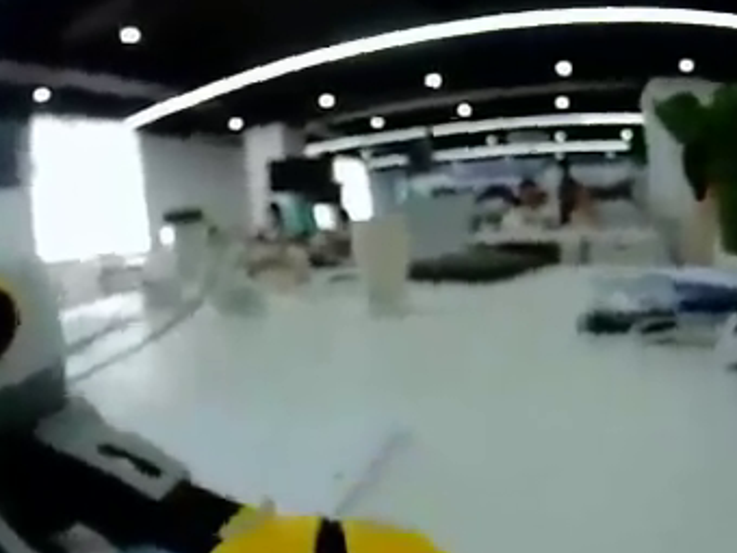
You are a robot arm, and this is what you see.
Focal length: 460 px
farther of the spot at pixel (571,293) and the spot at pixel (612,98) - The spot at pixel (612,98)
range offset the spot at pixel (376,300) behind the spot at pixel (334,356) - 18.5 centimeters
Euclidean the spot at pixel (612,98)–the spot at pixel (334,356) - 632.3 centimeters
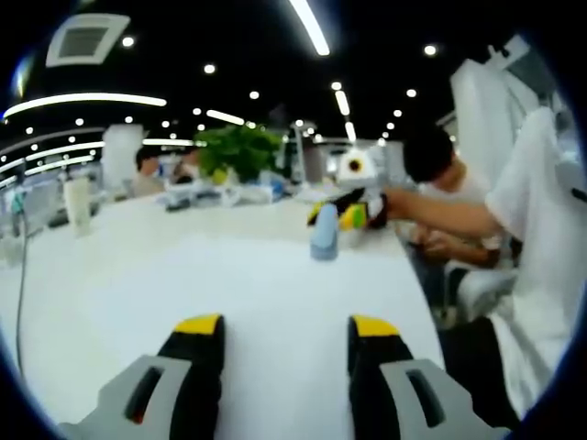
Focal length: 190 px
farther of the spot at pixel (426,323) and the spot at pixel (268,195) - The spot at pixel (268,195)
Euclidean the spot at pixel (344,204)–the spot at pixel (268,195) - 31.2 centimeters
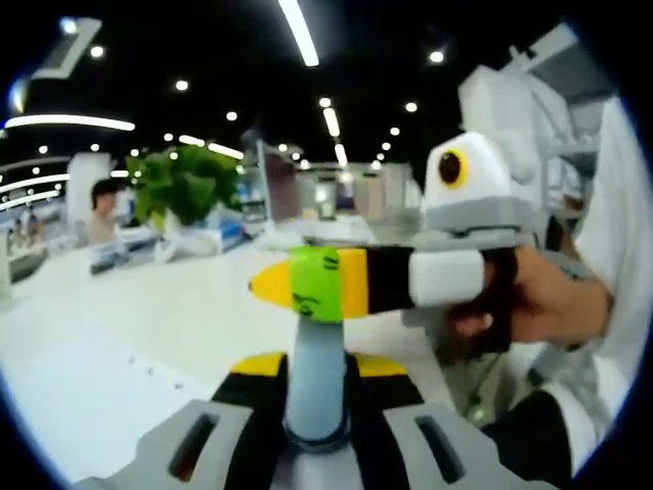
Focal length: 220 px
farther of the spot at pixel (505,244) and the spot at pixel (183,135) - The spot at pixel (183,135)
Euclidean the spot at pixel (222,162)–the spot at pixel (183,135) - 501.0 centimeters
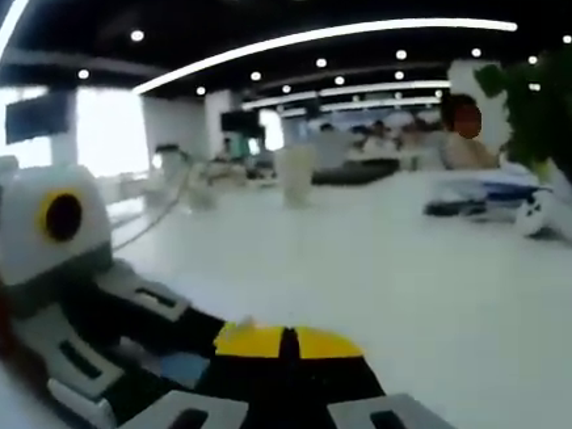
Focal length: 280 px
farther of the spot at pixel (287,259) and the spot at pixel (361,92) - The spot at pixel (361,92)
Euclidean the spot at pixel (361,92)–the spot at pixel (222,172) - 509.7 centimeters
